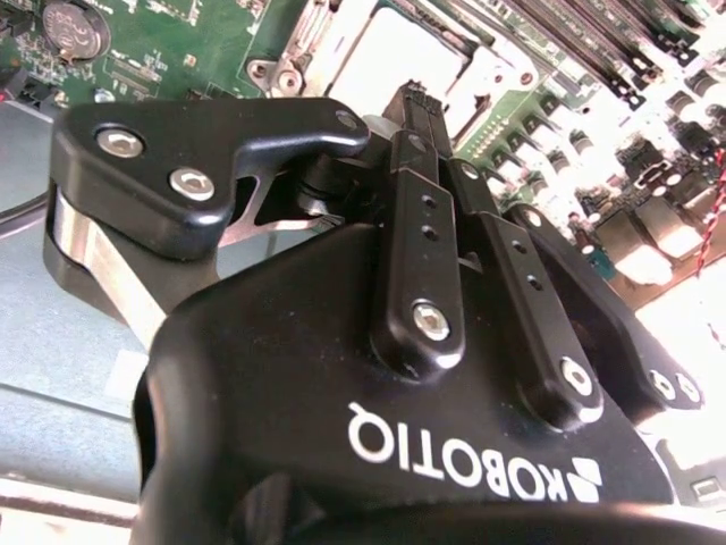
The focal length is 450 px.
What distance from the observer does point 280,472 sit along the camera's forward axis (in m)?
0.047

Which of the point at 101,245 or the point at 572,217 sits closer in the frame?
the point at 101,245

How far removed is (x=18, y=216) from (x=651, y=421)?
17.5cm

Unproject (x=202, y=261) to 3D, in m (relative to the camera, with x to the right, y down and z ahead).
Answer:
(-0.026, -0.002, 0.075)

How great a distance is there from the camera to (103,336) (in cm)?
14.9

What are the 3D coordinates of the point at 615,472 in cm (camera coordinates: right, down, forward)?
(3.8, 3.0, 6.7)

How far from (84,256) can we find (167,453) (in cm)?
4.6

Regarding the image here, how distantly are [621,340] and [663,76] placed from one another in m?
0.131

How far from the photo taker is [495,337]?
78 millimetres

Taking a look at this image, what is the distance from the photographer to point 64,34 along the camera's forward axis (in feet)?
0.555

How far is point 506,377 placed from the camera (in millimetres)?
72

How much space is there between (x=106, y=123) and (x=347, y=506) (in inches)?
2.71

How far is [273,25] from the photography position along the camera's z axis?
0.172 m

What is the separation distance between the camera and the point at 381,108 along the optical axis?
7.28 inches

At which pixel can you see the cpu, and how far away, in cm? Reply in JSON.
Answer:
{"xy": [391, 63], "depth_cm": 17.2}

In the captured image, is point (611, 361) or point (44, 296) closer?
point (611, 361)

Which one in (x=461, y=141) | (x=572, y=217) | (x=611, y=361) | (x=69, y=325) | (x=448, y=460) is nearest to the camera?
(x=448, y=460)

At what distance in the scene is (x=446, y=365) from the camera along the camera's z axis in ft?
0.208
